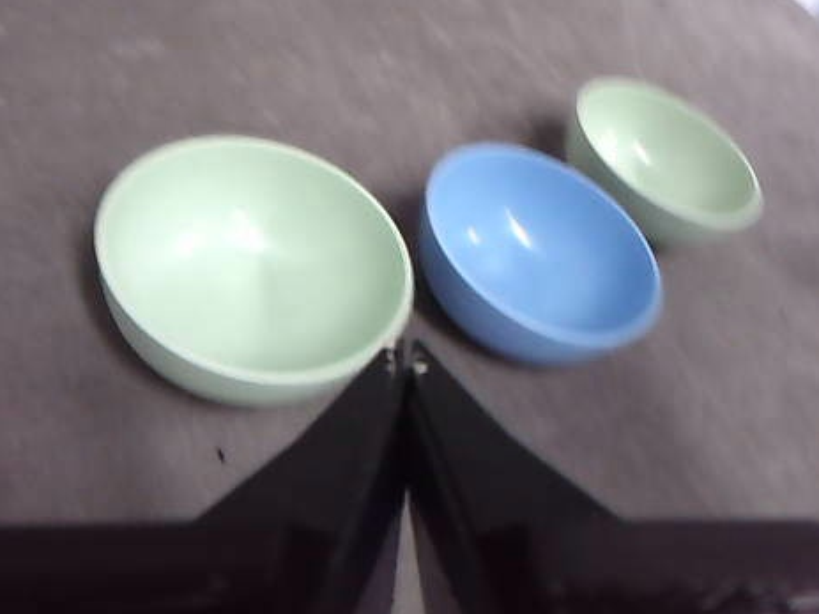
The real-world width of the blue bowl at (542,252) is close to 13.3 cm.
The distance from the camera to the blue bowl at (542,252) comes out to 48.6 cm.
